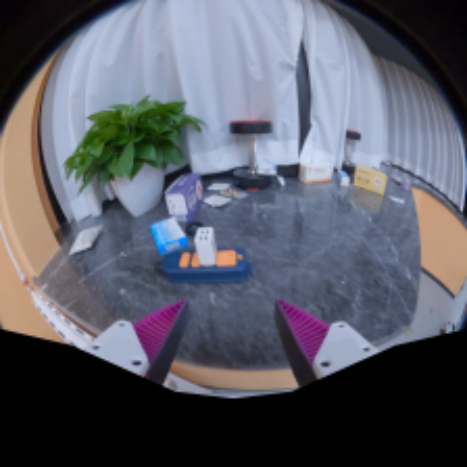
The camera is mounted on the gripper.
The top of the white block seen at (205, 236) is 88 mm above the tabletop.
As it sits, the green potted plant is 362 mm tall.
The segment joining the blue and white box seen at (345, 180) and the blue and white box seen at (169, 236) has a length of 765 mm.
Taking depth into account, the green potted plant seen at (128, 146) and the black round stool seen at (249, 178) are 444 mm apart.
